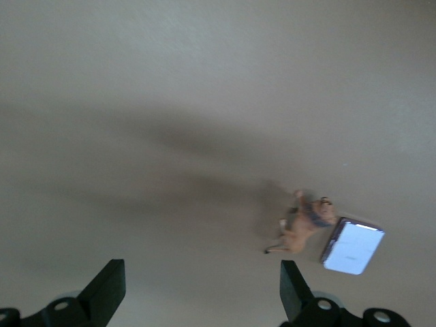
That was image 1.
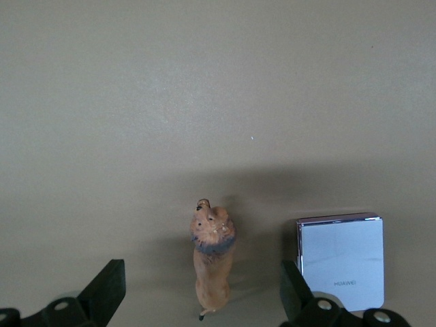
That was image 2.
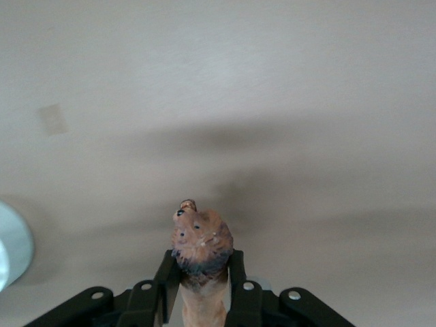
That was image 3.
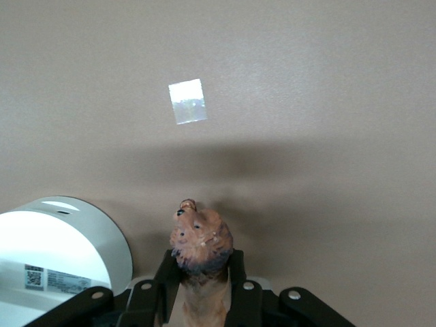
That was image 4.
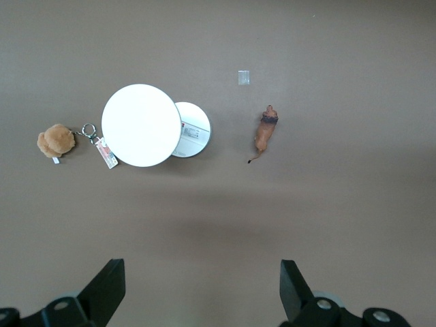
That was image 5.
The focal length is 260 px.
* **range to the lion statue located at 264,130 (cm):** 53.8
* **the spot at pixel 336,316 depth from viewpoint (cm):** 9.7
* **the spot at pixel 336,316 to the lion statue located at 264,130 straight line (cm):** 46.1
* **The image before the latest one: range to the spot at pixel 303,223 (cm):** 20.4
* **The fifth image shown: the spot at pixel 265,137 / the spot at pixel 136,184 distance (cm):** 31.6
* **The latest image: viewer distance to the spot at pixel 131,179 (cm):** 61.5
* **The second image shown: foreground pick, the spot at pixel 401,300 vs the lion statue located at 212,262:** lion statue located at 212,262
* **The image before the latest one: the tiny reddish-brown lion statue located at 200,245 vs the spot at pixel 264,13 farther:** spot at pixel 264,13
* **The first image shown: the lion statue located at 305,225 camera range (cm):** 34.7
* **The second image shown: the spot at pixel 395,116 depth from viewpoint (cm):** 23.5
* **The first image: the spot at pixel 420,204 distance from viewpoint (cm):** 42.0
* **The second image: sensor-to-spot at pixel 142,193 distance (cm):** 24.5
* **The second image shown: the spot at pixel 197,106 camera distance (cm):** 23.6
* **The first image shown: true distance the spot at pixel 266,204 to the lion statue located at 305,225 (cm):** 6.4
